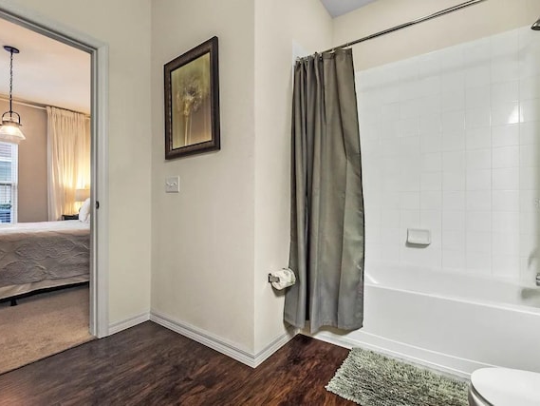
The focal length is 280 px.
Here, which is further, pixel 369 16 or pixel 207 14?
pixel 369 16

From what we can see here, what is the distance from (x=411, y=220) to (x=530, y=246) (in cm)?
74

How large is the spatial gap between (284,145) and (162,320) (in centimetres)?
161

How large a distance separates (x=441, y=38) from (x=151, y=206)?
2.62 metres

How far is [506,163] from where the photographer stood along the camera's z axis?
6.19 feet

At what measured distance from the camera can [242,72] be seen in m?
1.72

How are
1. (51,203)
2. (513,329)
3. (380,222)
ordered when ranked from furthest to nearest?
(51,203) → (380,222) → (513,329)

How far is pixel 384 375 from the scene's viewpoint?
152 centimetres

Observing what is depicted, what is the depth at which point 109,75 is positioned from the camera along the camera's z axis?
6.75ft

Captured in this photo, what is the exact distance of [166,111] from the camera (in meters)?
2.18

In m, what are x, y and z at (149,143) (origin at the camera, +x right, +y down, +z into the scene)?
(-0.98, -0.49, 2.33)

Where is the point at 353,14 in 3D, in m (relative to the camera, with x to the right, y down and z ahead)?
(0.74, -1.67, 2.50)

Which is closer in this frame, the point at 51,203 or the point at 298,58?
the point at 298,58

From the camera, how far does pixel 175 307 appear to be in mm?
2128

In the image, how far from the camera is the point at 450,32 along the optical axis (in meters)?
2.09

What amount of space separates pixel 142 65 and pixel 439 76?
2314mm

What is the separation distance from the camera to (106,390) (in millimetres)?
1448

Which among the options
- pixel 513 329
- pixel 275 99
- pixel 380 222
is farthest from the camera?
pixel 380 222

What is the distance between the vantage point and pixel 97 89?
200cm

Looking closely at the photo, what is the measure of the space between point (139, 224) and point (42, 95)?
4.04m

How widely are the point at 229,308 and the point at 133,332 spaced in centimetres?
84

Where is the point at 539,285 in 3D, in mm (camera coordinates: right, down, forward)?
(1625, 498, 1665)
